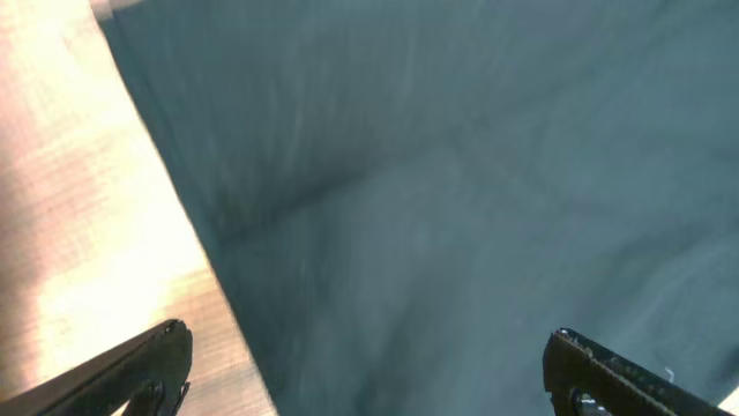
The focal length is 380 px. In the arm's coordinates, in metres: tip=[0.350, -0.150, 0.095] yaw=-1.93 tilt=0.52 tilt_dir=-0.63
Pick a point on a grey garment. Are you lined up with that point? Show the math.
Grey garment: at (453, 162)
Spot straight below the gripper: (338, 281)
Error right in the picture ~ 0.062 m
Error up in the picture ~ 0.065 m
Picture right, in the arm's axes = (cos(yaw), sin(yaw)) = (cos(-1.93), sin(-1.93)) = (-0.352, -0.936)
Picture up, in the arm's axes = (-sin(yaw), cos(yaw)) = (0.936, -0.352)
Move = error right * picture right + error up * picture up = 0.062 * (-0.352, -0.936) + 0.065 * (0.936, -0.352) = (0.039, -0.081) m
Goal = tip + move = (0.350, -0.150) + (0.039, -0.081) = (0.389, -0.231) m
Distance to move = sqrt(0.039**2 + (-0.081)**2) = 0.090 m
Lined up (within 0.02 m)? 0.090 >= 0.02, so no
